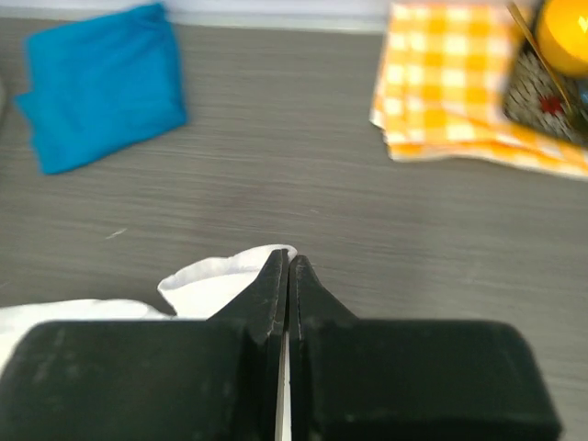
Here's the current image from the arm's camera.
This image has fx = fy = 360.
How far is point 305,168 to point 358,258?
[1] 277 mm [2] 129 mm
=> [2]
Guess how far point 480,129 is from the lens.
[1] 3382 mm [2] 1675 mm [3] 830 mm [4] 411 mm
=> [4]
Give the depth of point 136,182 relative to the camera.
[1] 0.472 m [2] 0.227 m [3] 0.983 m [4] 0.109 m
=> [1]
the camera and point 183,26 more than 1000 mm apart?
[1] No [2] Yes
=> [1]
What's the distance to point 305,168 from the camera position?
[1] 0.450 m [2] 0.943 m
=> [1]
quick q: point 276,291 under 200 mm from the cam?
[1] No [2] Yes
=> [2]
